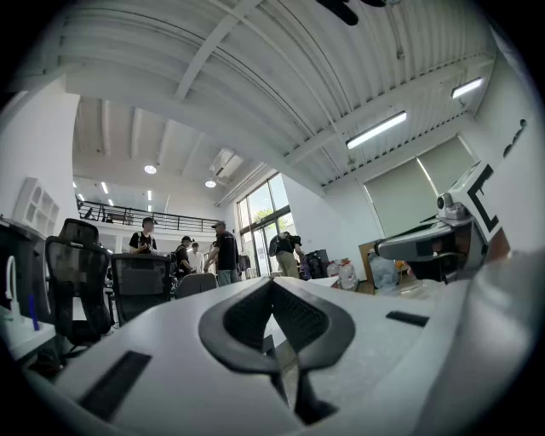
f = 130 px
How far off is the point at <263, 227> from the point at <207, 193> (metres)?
Approx. 3.722m
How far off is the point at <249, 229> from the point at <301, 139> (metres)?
Approx. 5.231m
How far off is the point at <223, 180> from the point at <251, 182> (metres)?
Approx. 1.662m
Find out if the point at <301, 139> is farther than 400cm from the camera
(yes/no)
No
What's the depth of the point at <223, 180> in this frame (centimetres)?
Approx. 647.2cm
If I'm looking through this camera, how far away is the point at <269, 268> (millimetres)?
Approx. 5404mm
